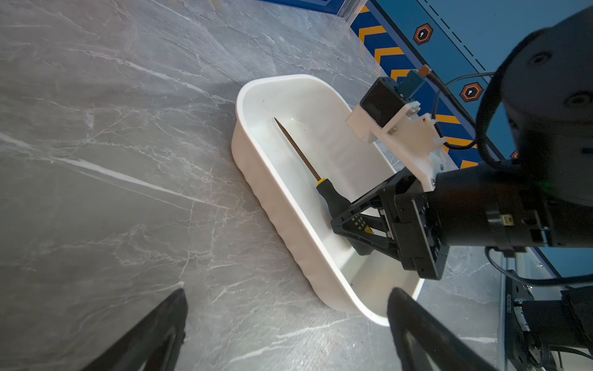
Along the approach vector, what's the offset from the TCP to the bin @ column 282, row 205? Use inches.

3.8 in

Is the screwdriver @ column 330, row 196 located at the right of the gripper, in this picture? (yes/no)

yes

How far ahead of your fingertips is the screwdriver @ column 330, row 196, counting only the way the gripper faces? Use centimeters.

16.2 cm

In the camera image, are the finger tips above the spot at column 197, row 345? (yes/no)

yes

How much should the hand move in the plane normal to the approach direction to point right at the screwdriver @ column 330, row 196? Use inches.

2.0 in to the right / 1.7 in down

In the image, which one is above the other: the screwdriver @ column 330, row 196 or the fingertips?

the screwdriver @ column 330, row 196

